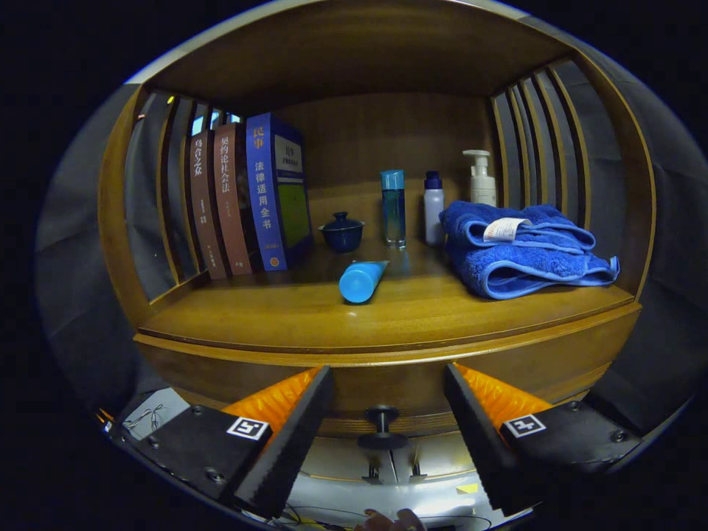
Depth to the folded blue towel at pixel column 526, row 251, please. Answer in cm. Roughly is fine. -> 18
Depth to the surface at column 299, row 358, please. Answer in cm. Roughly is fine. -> 15
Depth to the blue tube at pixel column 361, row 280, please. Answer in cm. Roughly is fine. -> 22
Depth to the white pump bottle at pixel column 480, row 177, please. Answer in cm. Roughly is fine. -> 35
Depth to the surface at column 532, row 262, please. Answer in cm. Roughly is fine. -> 18
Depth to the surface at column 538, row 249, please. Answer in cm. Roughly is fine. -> 18
